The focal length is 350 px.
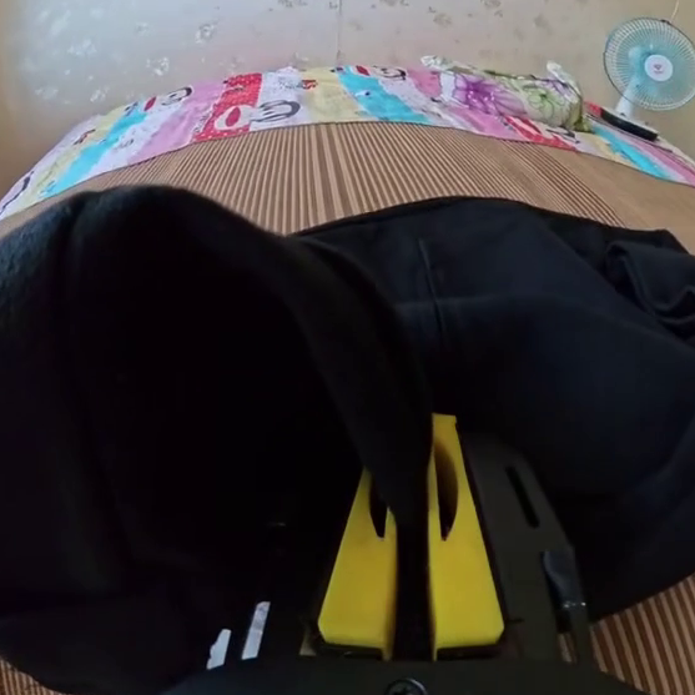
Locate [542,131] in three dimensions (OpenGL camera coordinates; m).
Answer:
(0.400, 0.515, -0.652)

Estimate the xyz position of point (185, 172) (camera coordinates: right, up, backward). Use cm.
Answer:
(-23.3, 25.0, -45.4)

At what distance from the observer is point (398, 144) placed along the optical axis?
0.489 m

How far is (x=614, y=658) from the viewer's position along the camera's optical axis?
0.088m

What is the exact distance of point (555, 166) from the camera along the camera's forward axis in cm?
49.7

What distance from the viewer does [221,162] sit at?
461mm

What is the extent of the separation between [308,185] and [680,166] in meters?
1.094

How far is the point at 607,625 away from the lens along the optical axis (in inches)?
3.97

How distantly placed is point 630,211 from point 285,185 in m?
0.495

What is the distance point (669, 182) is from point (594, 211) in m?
0.466

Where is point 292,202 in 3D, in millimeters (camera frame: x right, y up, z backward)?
(-61, 154, -367)

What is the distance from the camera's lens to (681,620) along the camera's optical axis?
8.9 cm

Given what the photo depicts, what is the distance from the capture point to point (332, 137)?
50.4 cm

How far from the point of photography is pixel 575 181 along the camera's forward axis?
46.3 centimetres

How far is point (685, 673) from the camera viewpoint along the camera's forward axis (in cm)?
6.8
